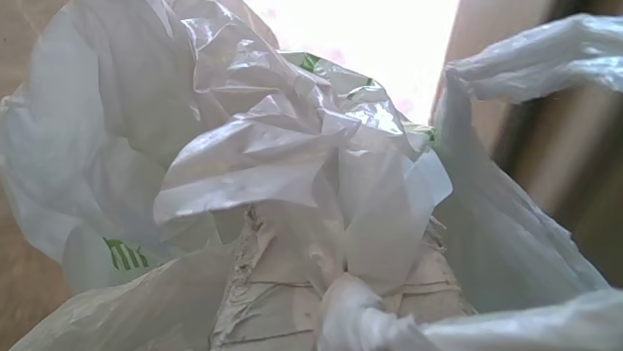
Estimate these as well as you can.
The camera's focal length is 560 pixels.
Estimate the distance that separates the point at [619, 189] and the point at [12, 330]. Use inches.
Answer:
I get 30.6 inches.
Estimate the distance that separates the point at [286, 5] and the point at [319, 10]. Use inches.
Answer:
I get 2.9 inches.
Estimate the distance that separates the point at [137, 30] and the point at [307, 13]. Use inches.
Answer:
I get 40.3 inches.
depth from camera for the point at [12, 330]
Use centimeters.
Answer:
Estimated at 76.2 centimeters.
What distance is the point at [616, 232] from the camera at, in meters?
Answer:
Looks like 0.284 meters.
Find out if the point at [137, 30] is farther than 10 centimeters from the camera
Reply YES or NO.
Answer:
YES
